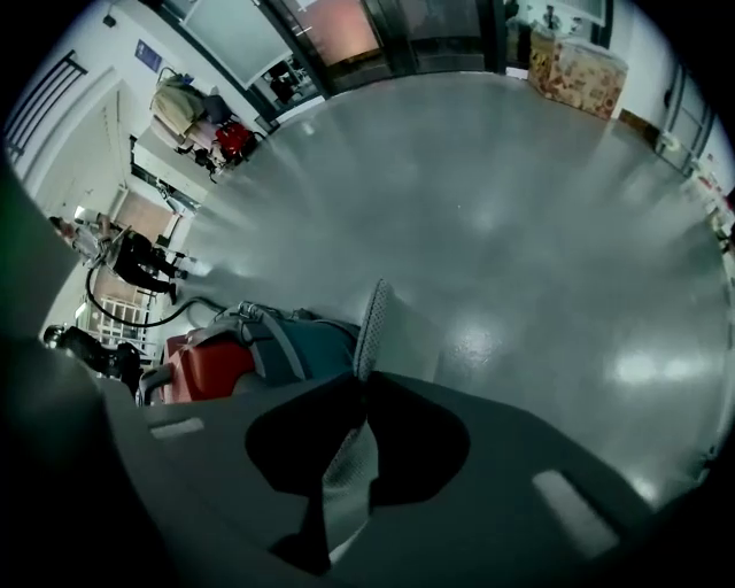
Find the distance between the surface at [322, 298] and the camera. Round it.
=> 58 cm
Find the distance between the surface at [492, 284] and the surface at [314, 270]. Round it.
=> 57 cm
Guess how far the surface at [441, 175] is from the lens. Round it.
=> 54 cm
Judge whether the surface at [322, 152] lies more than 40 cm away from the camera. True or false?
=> true
